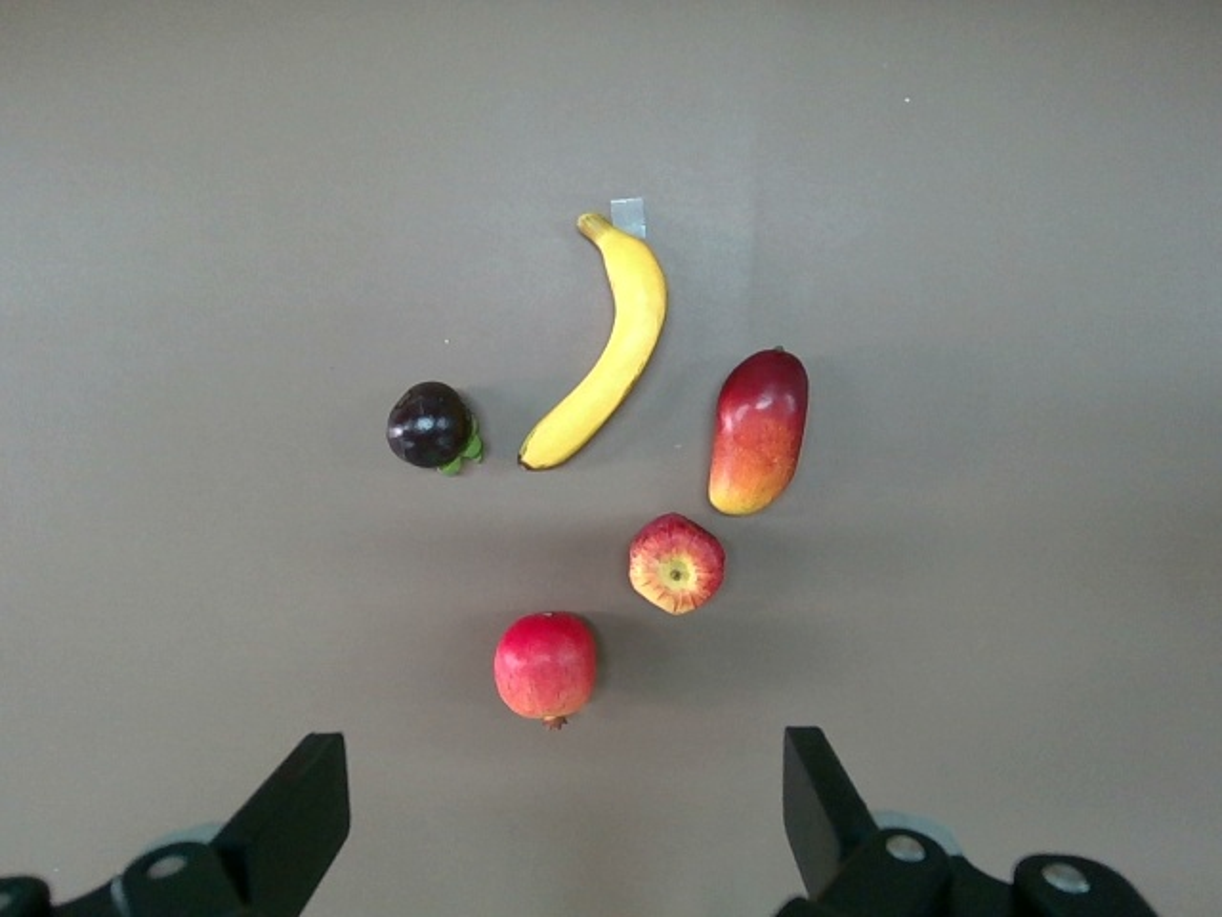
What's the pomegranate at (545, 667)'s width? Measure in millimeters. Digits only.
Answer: 72
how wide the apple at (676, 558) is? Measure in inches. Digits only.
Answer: 2.6
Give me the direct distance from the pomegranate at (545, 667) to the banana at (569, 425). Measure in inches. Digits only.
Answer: 6.8
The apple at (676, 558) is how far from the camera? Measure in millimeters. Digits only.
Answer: 517
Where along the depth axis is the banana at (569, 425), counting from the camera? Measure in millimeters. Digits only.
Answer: 528
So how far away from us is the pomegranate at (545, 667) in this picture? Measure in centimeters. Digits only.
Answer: 52.0
